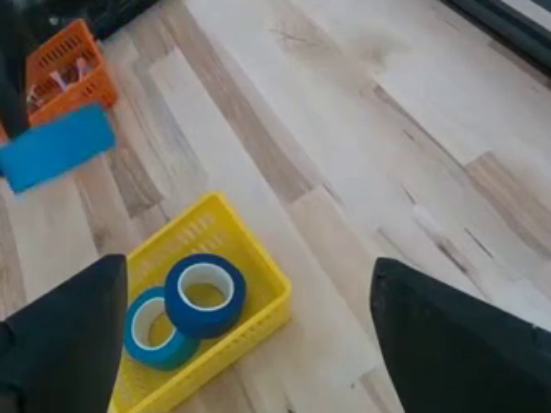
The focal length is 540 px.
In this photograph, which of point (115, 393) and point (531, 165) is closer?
point (115, 393)

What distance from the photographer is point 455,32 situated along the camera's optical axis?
1.623 ft

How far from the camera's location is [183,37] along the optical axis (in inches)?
24.50

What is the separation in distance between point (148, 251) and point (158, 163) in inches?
5.58

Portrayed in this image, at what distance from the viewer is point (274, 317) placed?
38.4 centimetres

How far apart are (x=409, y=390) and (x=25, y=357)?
0.063 metres

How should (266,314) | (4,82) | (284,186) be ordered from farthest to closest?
(284,186), (266,314), (4,82)

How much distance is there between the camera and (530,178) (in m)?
0.413

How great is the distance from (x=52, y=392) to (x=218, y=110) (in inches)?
19.60

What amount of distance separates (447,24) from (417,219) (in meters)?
0.197

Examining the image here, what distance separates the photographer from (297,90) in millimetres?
524

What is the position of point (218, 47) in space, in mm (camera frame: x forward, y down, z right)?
(593, -178, -65)

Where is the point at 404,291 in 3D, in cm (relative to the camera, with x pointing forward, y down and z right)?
(9.5, 1.4, 2.1)

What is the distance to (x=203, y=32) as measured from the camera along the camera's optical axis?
24.17 inches

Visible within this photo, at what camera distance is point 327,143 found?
1.588 ft

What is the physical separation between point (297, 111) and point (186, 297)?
8.13 inches

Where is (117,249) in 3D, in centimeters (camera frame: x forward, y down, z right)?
(50.4, 4.2, -15.3)

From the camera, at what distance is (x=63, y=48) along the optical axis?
63.2 cm

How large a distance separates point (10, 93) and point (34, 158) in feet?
0.130

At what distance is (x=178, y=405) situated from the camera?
16.20 inches

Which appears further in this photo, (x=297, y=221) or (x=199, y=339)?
(x=297, y=221)

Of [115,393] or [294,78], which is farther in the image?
[294,78]

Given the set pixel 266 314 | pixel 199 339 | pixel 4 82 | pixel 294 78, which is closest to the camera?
pixel 4 82
